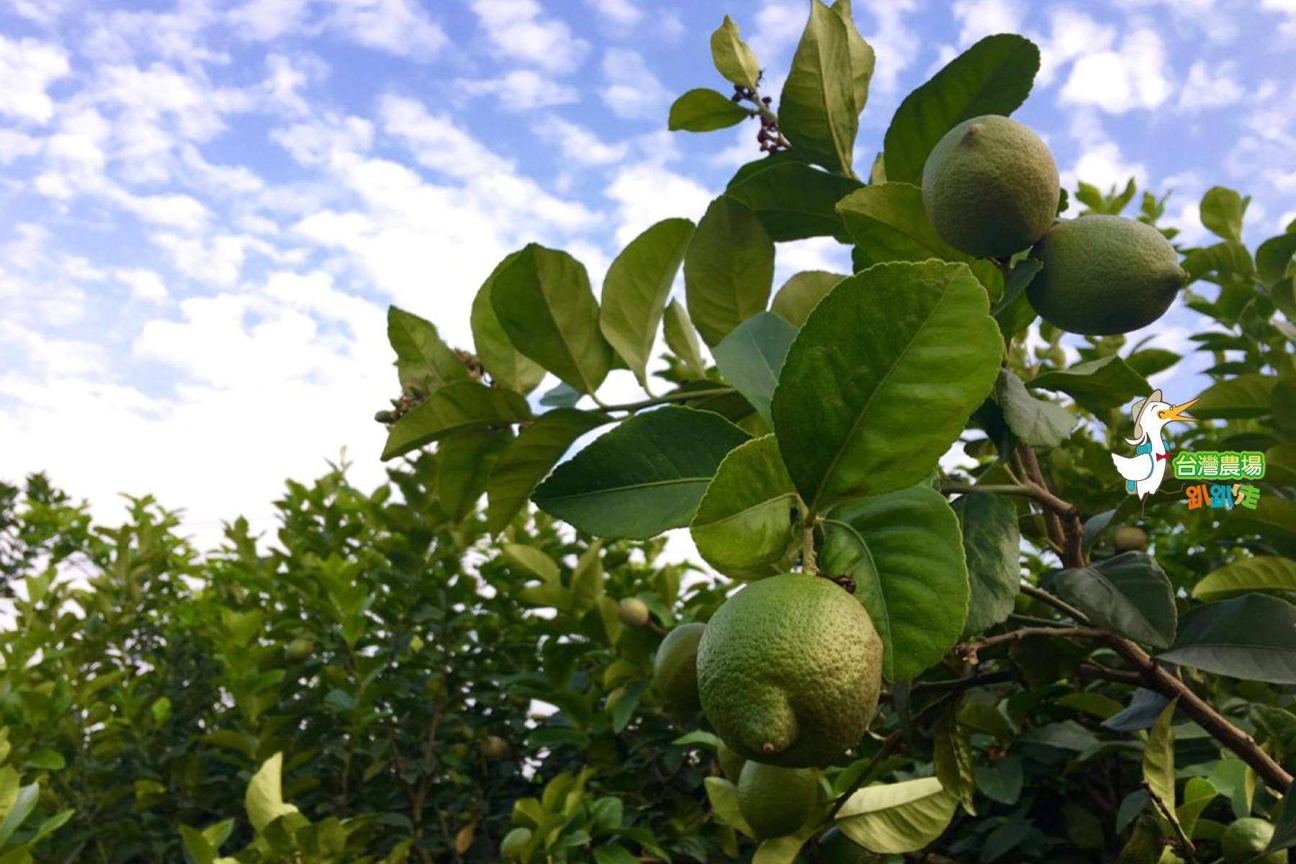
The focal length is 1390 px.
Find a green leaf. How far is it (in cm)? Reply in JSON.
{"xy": [883, 379], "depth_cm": 48.0}
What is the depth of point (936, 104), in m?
0.69
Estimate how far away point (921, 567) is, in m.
0.49
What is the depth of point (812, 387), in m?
0.48
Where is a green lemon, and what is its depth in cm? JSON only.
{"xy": [790, 670], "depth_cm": 46.3}
